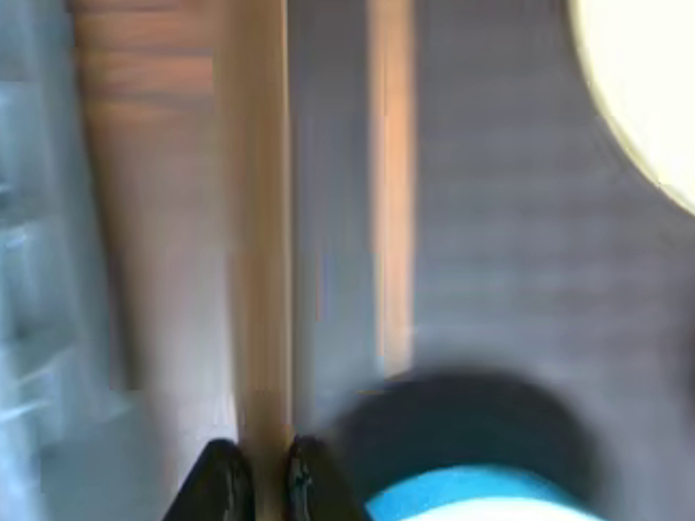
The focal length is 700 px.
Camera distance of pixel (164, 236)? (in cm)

Maybe 26 centimeters.

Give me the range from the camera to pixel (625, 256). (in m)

0.26 meters, roughly.

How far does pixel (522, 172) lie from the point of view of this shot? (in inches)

Pixel (522, 172) sits about 10 inches away.

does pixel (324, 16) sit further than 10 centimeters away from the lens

Yes.

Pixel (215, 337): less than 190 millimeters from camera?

No.

